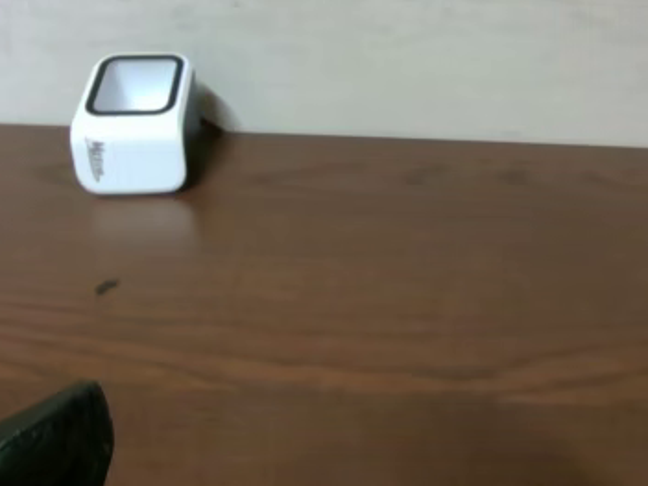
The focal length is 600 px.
From the camera, how far is the spot at pixel (362,429)? A rough figure will do.
30 centimeters
Quick one: depth of the spot at pixel (82,130)? A rough figure will do.
49 centimeters
Does the spot at pixel (126,148) fall at a range of less than 36 centimeters from the camera? (Y/N)
N
